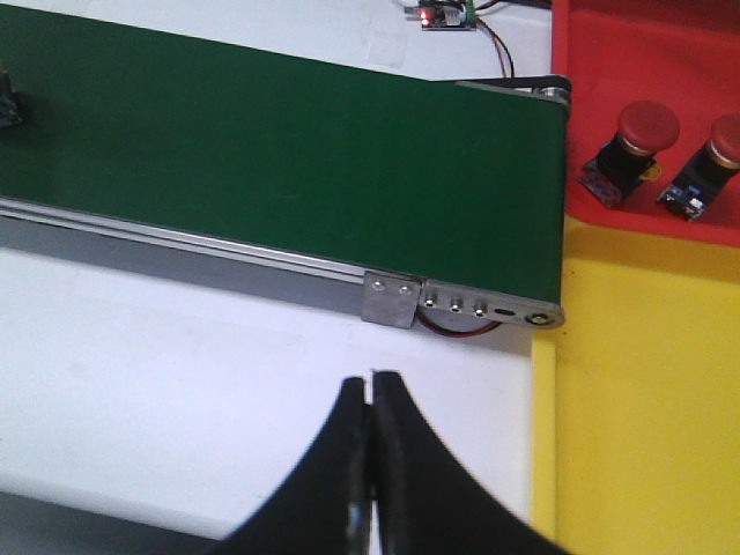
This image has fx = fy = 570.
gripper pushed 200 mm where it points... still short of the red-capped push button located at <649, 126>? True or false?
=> true
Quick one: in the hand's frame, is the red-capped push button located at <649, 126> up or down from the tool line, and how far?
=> up by 25 mm
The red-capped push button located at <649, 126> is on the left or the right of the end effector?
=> right
